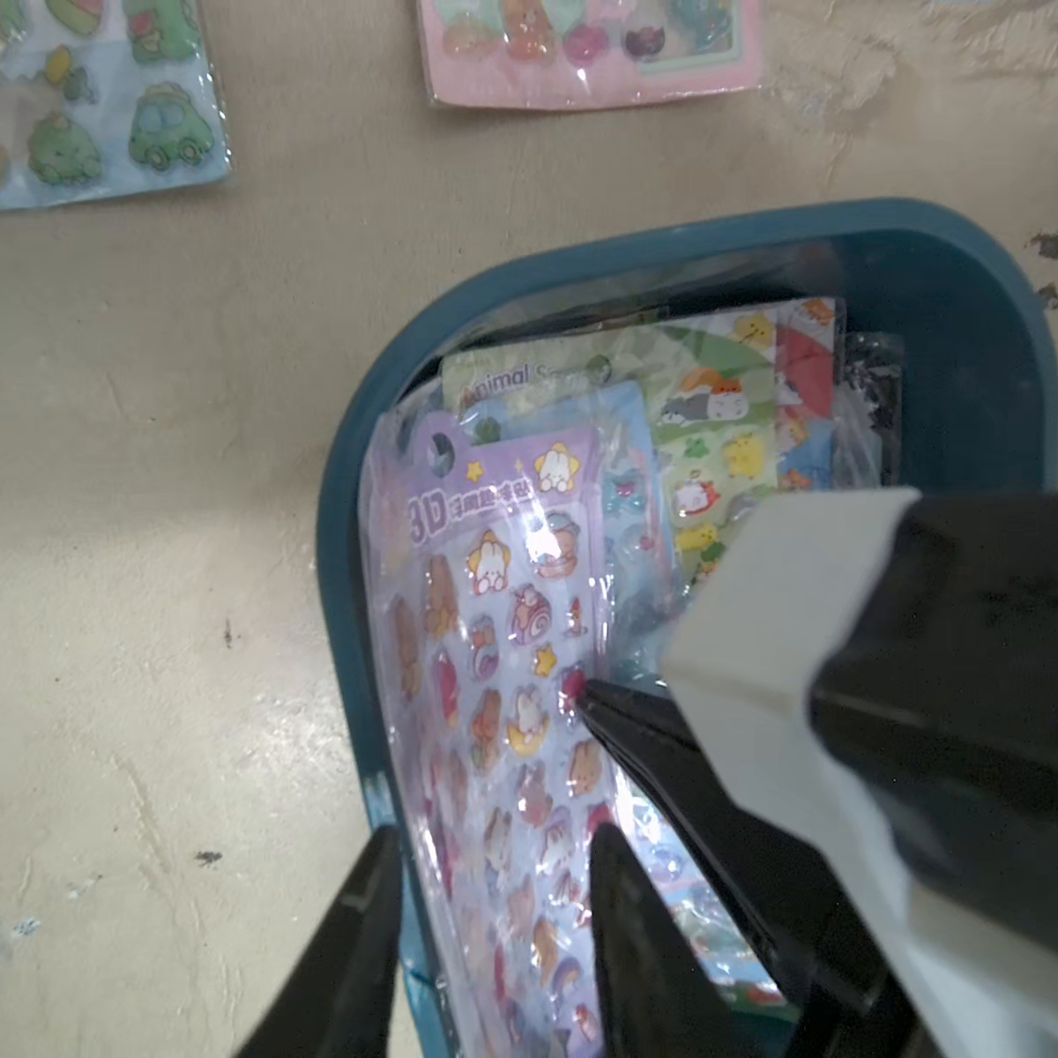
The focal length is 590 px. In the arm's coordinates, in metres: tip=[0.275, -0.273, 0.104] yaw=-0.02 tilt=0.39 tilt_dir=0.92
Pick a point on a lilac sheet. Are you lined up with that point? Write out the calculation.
Lilac sheet: pixel (507, 642)
Where the gripper would land: (453, 703)
Offset right in the picture ≈ 0.016 m
Offset up in the picture ≈ 0.009 m
Picture right, in the arm's axes = (cos(yaw), sin(yaw)) = (cos(-0.02), sin(-0.02)) = (1.000, -0.020)
Picture up, in the arm's axes = (-sin(yaw), cos(yaw)) = (0.020, 1.000)
Move = offset right × picture right + offset up × picture up = 0.016 × (1.000, -0.020) + 0.009 × (0.020, 1.000) = (0.016, 0.009) m
Goal = tip + move = (0.275, -0.273) + (0.016, 0.009) = (0.291, -0.264) m
Distance to move = √(0.016² + 0.009²) = 0.018 m
Lined up (within 0.02 m)? 0.018 < 0.02, so yes
